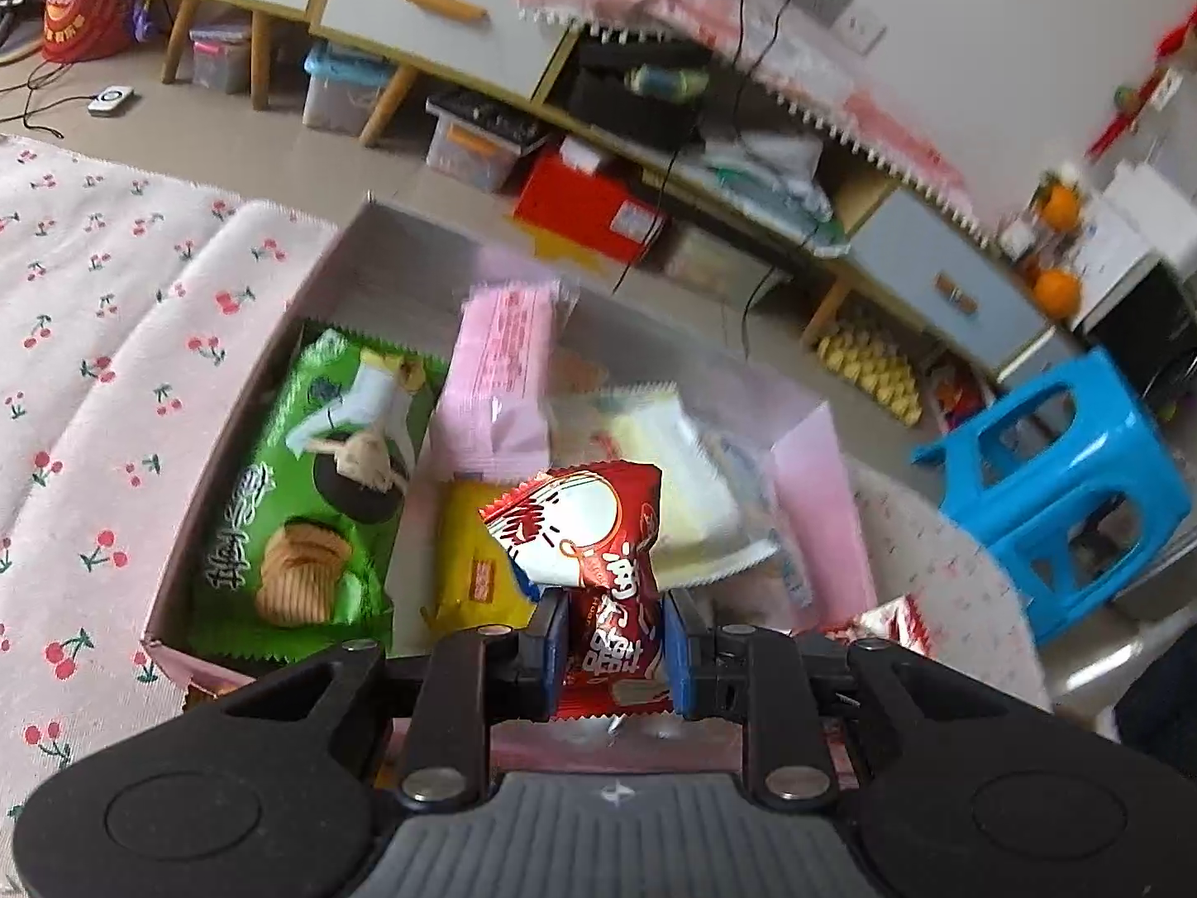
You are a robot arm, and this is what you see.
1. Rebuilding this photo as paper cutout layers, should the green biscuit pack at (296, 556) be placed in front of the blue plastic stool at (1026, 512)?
Yes.
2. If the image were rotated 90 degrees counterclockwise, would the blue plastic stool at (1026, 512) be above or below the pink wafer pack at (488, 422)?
Above.
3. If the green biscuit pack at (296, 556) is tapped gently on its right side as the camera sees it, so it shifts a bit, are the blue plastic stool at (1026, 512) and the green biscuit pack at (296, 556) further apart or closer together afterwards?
Further apart.
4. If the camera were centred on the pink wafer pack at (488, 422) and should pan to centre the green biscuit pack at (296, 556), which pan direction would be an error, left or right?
Right.
